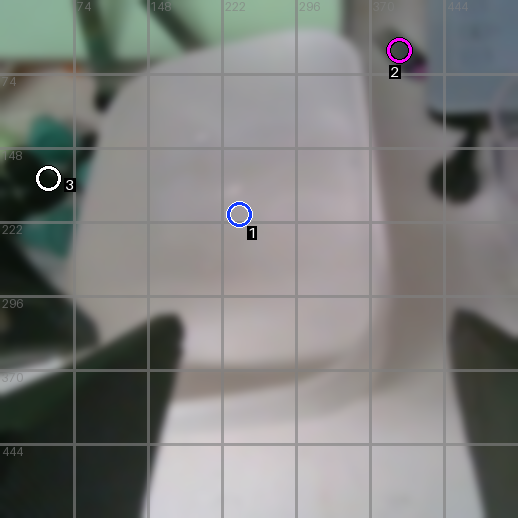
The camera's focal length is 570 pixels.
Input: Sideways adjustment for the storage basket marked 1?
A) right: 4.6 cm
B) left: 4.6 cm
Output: B
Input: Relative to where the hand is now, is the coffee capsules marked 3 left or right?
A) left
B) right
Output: A
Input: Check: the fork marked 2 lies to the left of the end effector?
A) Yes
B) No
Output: B
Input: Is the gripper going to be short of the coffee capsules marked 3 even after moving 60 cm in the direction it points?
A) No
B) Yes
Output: A
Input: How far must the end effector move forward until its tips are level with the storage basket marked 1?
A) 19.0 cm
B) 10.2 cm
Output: A
